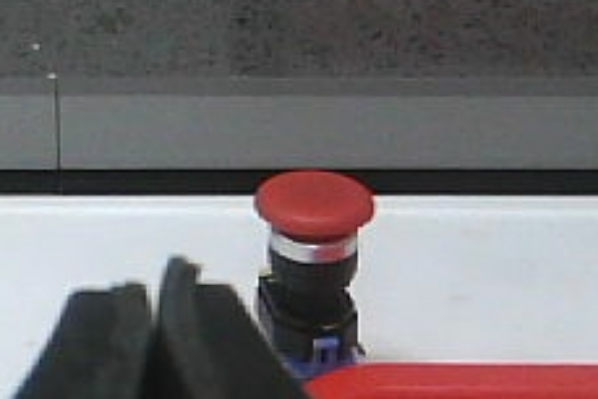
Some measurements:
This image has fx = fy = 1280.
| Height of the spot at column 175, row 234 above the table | 0.0 cm |
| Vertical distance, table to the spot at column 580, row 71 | 6.1 cm |
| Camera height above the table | 26.8 cm |
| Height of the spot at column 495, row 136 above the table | 2.5 cm |
